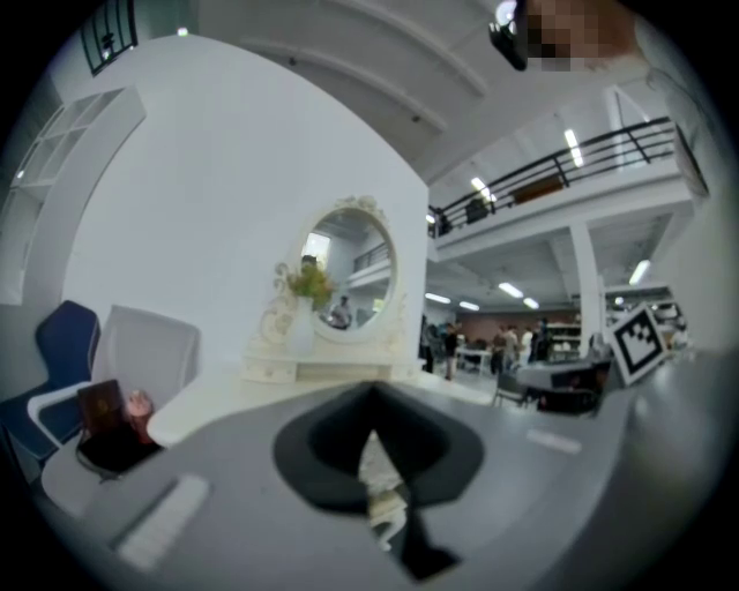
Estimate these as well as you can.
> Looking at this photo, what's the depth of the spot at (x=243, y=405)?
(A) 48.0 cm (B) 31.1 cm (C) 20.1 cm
B
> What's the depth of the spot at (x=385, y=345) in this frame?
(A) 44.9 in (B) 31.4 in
B
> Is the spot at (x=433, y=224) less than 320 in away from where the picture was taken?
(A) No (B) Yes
B
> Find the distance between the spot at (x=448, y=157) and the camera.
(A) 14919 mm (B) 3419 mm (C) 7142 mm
B
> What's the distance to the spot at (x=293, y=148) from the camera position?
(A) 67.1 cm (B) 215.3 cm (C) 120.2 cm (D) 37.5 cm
A
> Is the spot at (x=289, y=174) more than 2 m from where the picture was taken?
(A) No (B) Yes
A
